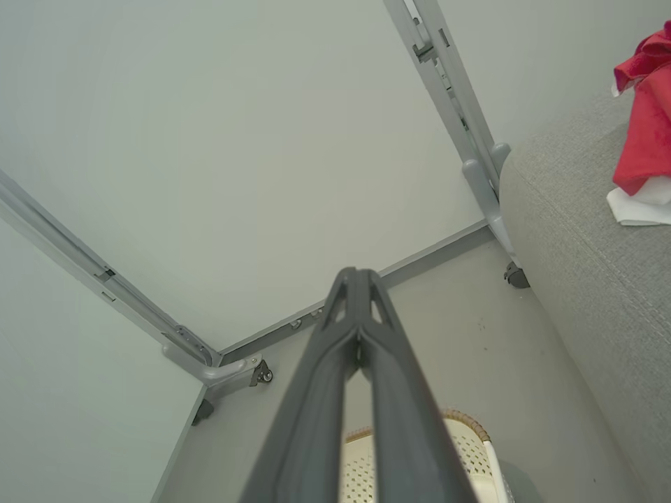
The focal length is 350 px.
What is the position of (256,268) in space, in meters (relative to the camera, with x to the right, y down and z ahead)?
(-0.217, 0.048, 0.956)

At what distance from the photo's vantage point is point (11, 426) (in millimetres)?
634

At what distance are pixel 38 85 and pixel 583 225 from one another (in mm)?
1026

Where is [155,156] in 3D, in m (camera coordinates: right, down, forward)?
(-0.419, -0.221, 0.806)

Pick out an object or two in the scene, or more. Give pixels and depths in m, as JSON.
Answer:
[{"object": "seat", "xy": [654, 293], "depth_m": 0.227}]

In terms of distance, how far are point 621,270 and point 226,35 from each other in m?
0.741

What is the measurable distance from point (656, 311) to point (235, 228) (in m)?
0.830

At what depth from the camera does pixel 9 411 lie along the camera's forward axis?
641mm

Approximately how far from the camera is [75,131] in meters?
0.785

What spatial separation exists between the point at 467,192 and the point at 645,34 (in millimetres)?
431

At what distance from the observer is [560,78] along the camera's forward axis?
656 mm

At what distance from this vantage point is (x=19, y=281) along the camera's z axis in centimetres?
74.9

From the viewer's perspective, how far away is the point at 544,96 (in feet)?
2.216

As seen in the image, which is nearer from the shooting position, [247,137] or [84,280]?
[247,137]

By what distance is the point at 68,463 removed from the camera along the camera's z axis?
2.237 ft

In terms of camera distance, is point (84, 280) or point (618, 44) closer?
point (618, 44)

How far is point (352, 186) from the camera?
2.664 ft

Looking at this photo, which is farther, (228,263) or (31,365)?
(228,263)
